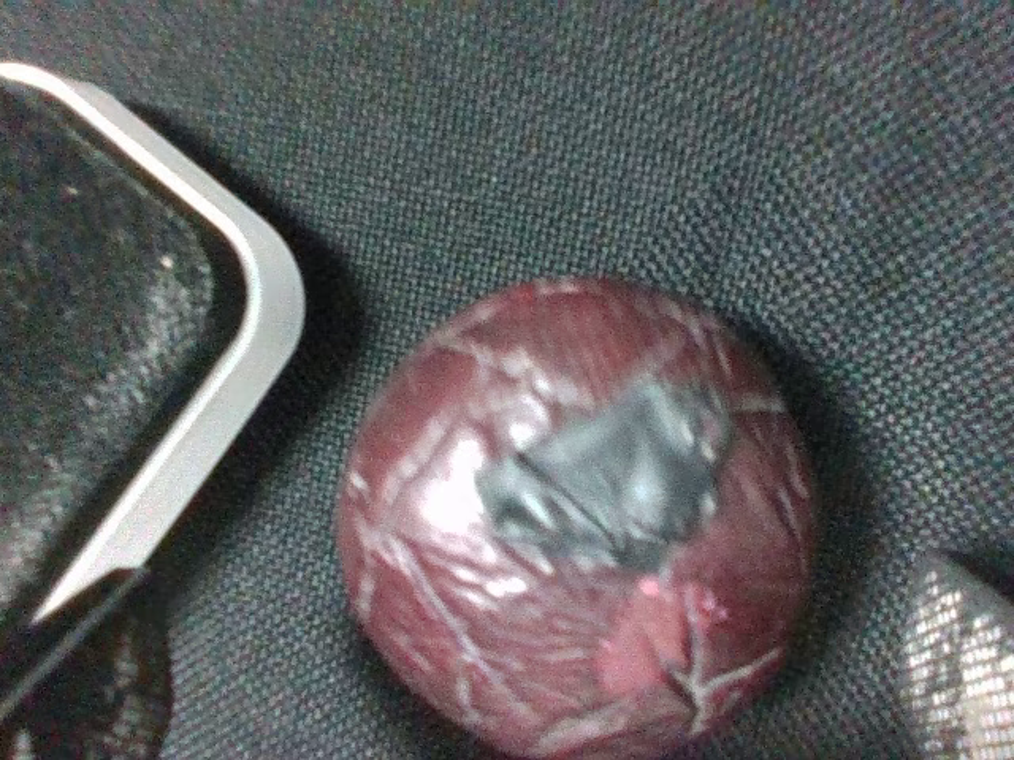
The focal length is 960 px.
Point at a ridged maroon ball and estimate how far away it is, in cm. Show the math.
Position in the image: (575, 505)
Opposite edges: (338, 519), (813, 519)
Span in the image = 813 - 338 = 475 px
True span ≈ 5.1 cm
Depth = focal length * true span / span in the image = 960 * 5.1 / 475 = 10.3 cm
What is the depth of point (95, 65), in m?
0.15
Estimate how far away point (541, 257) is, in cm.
14.6
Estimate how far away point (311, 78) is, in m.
0.15
